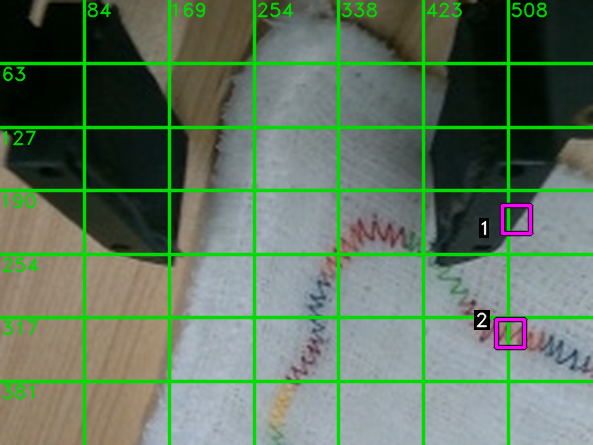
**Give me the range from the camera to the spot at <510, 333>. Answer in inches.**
4.7 in

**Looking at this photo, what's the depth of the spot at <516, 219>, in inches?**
3.3 in

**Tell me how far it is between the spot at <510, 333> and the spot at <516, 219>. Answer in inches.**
1.8 in

